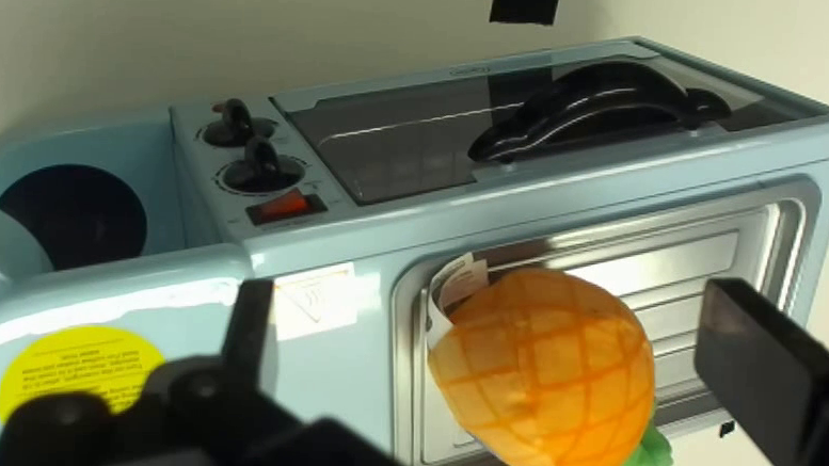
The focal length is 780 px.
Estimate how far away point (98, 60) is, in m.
0.460
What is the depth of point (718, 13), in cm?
56.7
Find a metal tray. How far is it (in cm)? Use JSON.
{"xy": [794, 214], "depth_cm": 37.8}
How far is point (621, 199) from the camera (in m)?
0.346
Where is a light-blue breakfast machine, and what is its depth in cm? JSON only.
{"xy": [319, 247], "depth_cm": 31.1}
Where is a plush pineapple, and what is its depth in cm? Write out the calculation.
Location: (544, 375)
Endpoints: (426, 356), (655, 387)
Apparent span = sqrt((655 - 426)^2 + (387 - 356)^2) = 231 px
Actual span ≈ 9.4 cm
Depth = focal length * actual span / apparent span = 780 * 9.4 / 231 = 31.7 cm
